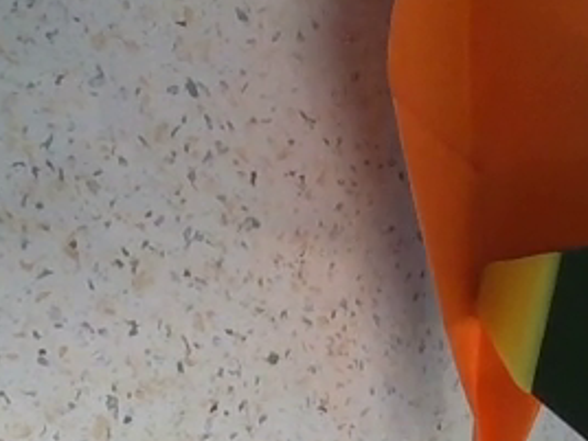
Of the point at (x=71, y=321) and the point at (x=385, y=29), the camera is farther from the point at (x=385, y=29).
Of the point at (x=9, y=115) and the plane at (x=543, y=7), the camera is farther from the plane at (x=543, y=7).
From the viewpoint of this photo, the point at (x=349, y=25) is 25 centimetres away.
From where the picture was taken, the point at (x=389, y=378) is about 26 centimetres away.
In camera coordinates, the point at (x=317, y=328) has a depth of 24 centimetres.
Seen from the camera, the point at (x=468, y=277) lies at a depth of 25 centimetres.
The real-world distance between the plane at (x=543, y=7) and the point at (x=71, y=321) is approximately 16 centimetres.
